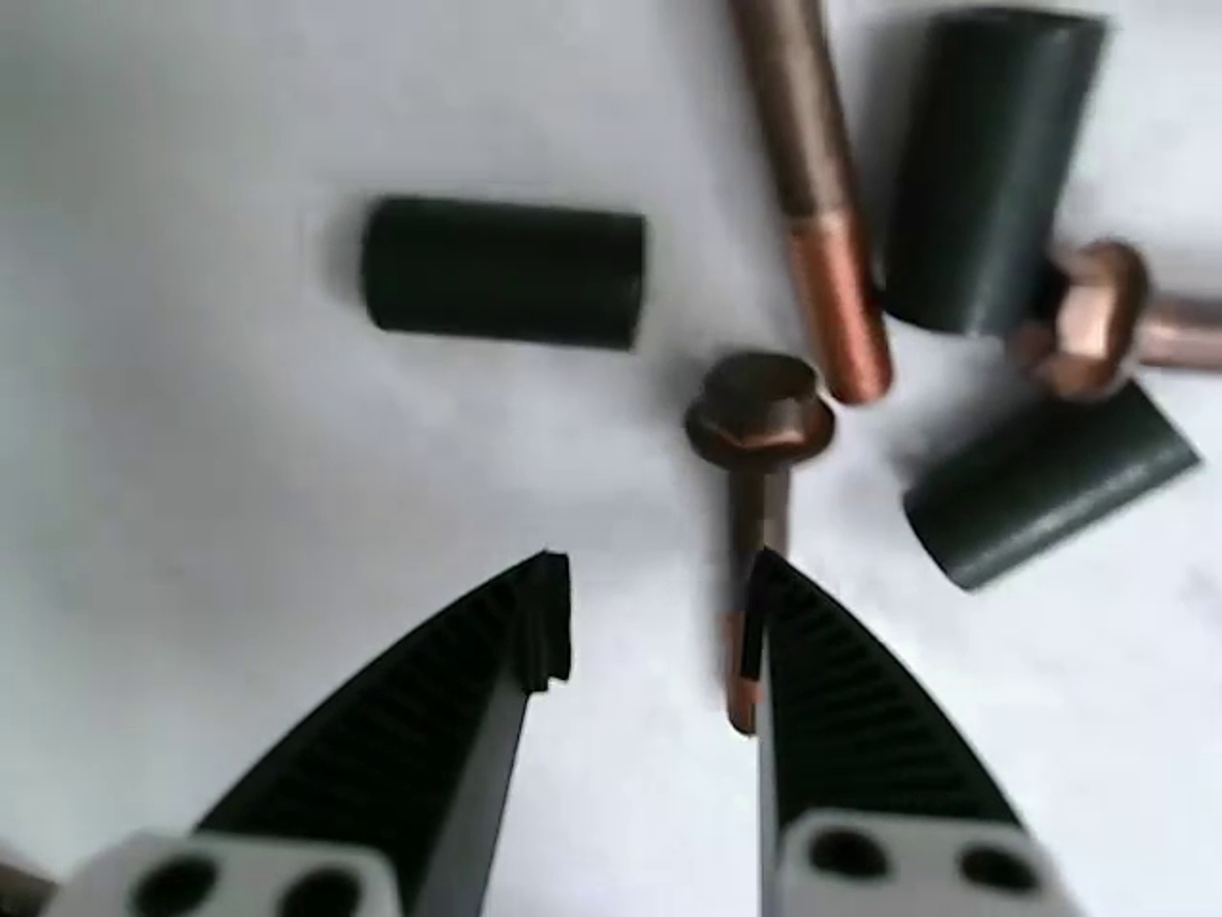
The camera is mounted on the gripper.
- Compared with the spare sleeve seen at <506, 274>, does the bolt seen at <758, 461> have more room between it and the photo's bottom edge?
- no
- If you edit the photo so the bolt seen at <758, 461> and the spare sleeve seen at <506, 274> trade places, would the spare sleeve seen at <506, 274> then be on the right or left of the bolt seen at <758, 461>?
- right
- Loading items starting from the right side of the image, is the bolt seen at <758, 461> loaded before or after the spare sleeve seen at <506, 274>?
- before
